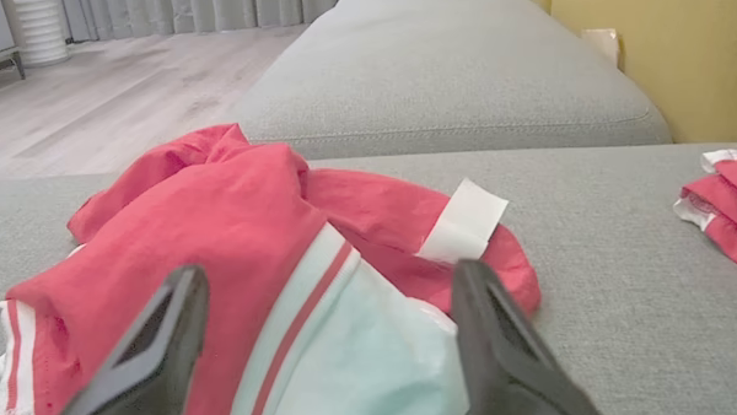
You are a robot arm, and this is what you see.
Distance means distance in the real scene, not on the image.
How far from pixel (243,7) is pixel (203,414)? Roughly is fine. Reply in plain English. Close to 401 centimeters.
Need depth of pixel (452,392) from the camera. Roughly is fine. Reply in plain English. Approximately 21 centimeters.
Distance from camera to pixel (243,7) minus distance to pixel (311,102): what is it? Roughly is fine. Reply in plain English. by 315 centimeters
Please report the distance between the lens and pixel (269,119). Roughly is fine. Reply in plain English. Close to 74 centimeters.
Can you tell if pixel (203,414) is more than 50 centimeters away from the camera? (yes/no) no
What distance is there between pixel (69,75) and pixel (452,392)? Roughly is fine. Reply in plain English. 327 centimeters or so.
Estimate the true distance between pixel (269,119) and pixel (358,31). Roughly is fine. Reply in plain English. Roughly 42 centimeters.
